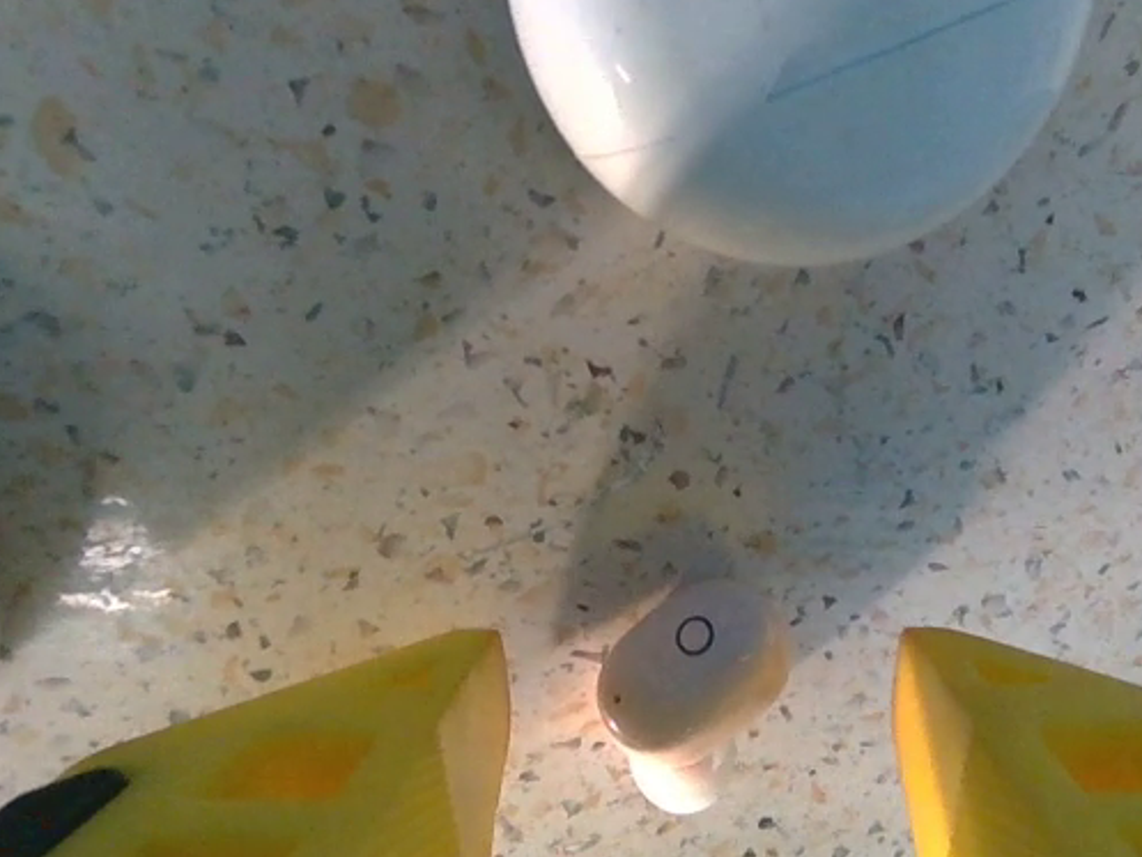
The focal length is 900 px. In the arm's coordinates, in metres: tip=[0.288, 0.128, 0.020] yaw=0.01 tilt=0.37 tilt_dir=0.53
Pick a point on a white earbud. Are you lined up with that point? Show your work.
White earbud: pixel (690, 667)
Where the gripper would land: (685, 647)
Error right in the image ≈ 0.000 m
Error up in the image ≈ -0.003 m
Image right, in the arm's axes = (cos(yaw), sin(yaw)) = (cos(0.01), sin(0.01)) = (1.000, 0.010)
Image up, in the arm's axes = (-sin(yaw), cos(yaw)) = (-0.010, 1.000)
Move = error right × image right + error up × image up = 0.000 × (1.000, 0.010) + (-0.003) × (-0.010, 1.000) = (0.000, -0.003) m
New position = tip + move = (0.288, 0.128) + (0.000, -0.003) = (0.288, 0.125) m
Length of the move = √(0.000² + (-0.003)²) = 0.003 m
Lined up (within 0.02 m)? 0.003 < 0.02, so yes
